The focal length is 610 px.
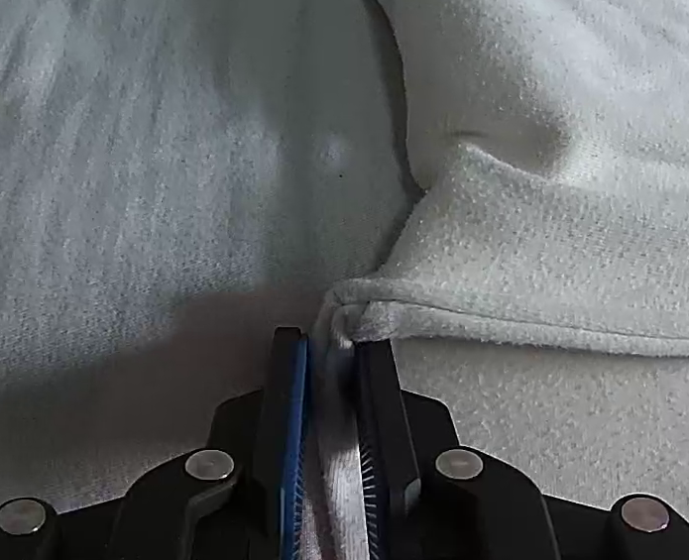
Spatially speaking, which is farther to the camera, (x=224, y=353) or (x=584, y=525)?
(x=224, y=353)

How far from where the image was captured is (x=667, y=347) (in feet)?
0.42

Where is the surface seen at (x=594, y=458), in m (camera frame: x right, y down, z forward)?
(0.055, 0.041, 0.124)

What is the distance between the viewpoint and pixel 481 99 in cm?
13.1

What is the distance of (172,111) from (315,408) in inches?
3.17

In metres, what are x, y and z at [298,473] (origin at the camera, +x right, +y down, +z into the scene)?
(-0.006, 0.028, 0.085)

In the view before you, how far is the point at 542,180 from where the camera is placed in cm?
12.7

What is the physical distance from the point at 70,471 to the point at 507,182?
4.42 inches

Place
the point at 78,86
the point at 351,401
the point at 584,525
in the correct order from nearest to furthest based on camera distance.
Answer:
1. the point at 584,525
2. the point at 351,401
3. the point at 78,86

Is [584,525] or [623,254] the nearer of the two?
[584,525]

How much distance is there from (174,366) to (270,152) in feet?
0.18

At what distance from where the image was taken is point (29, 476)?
11.6 centimetres

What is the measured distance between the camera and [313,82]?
0.15 m

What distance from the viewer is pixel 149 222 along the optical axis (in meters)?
0.14

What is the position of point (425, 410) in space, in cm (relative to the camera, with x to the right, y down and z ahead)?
(1.3, 2.1, 9.4)

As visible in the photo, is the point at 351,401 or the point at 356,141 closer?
the point at 351,401

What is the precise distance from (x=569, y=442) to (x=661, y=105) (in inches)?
3.54

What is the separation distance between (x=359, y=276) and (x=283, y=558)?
0.07 m

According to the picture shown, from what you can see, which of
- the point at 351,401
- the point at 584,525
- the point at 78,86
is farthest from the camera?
the point at 78,86

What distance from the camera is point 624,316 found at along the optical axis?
12.6 cm

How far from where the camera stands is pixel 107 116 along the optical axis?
143 mm

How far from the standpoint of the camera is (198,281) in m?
0.13
